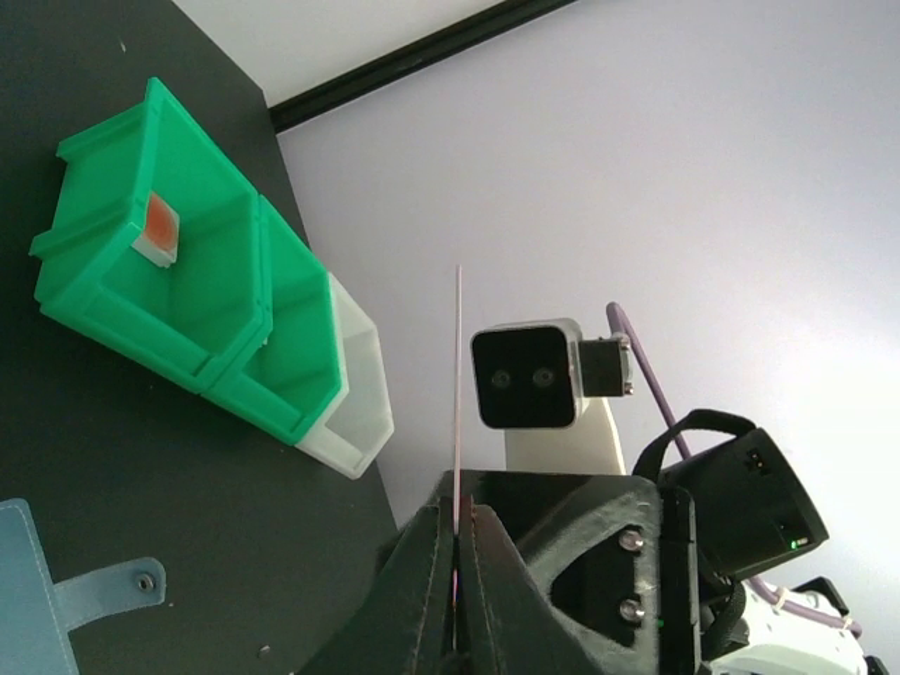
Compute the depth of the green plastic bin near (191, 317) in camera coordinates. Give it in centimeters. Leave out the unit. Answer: 40.9
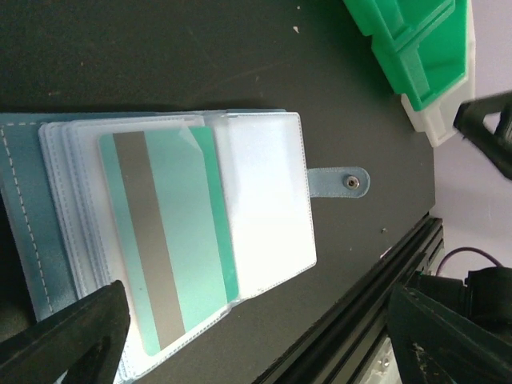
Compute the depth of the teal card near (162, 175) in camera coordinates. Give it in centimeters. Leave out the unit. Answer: 12.4
